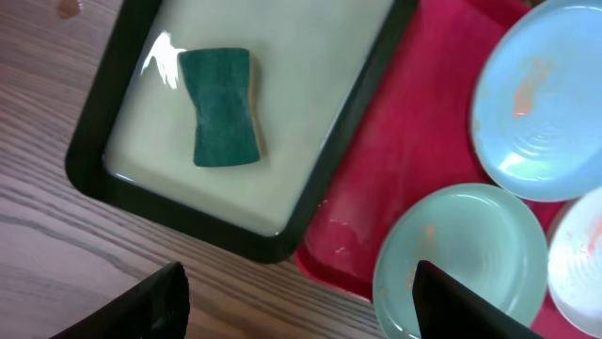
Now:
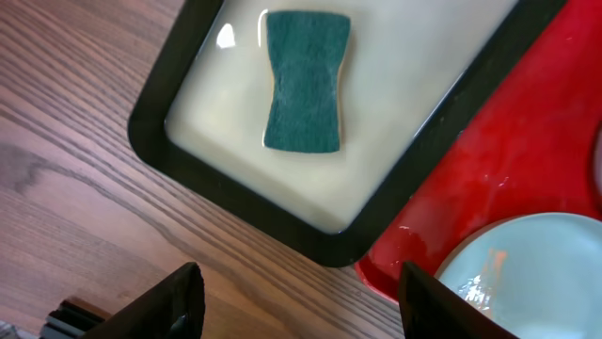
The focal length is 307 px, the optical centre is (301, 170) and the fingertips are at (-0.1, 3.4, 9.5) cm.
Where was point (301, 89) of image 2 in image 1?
[217, 112]
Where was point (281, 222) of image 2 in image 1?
[222, 232]
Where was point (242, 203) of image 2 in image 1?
[183, 220]
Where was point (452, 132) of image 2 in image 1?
[353, 130]
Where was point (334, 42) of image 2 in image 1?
[239, 71]
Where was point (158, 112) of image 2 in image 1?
[94, 149]
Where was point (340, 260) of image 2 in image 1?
[278, 257]
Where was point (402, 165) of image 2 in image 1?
[319, 165]
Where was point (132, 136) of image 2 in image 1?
[70, 173]
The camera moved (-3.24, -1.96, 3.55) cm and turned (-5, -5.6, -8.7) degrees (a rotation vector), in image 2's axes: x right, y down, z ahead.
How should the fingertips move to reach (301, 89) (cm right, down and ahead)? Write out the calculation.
Same point in image 1: (217, 112)
Lens distortion: small
Without the rotation = (217, 112) rotated by (5, 5.6, 8.7) degrees = (259, 75)
Shift in x = 259 - 301 = -42 px
Pixels from centre = 259 - 301 = -42 px
Depth = (focal length * move right - pixels from centre * move ahead) / shift = (307 * (-3.24) - (-42) * 3.55) / (-42) = (-994.68 - (-149.1)) / (-42) = -845.58 / (-42) = 20.1 cm
Right of the camera = (x - centre x) * depth / focal length = (301 - 301) * 20.1 / 307 = 0.0 cm
Down from the camera = (y - centre y) * depth / focal length = (89 - 170) * 20.1 / 307 = -5.3 cm
From the fingertips = (right, down, depth) - fingertips = (0.0, -5.3, 20.1) - (-0.1, 3.4, 9.5) = (0.1, -8.7, 10.6) cm
Is that point where the fingertips would close? no
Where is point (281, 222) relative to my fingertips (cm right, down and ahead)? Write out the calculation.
Same point in image 1: (222, 232)
Lens distortion: small
Without the rotation = (222, 232) rotated by (5, 5.6, 8.7) degrees = (248, 194)
Shift in x = 248 - 281 = -33 px
Pixels from centre = 248 - 301 = -53 px
Depth = (focal length * move right - pixels from centre * move ahead) / shift = (307 * (-3.24) - (-53) * 3.55) / (-33) = (-994.68 - (-188.15)) / (-33) = -806.53 / (-33) = 24.4 cm
Right of the camera = (x - centre x) * depth / focal length = (281 - 301) * 24.4 / 307 = -1.6 cm
Down from the camera = (y - centre y) * depth / focal length = (222 - 170) * 24.4 / 307 = 4.1 cm
From the fingertips = (right, down, depth) - fingertips = (-1.6, 4.1, 24.4) - (-0.1, 3.4, 9.5) = (-1.5, 0.7, 14.9) cm
Is that point where the fingertips would close? no
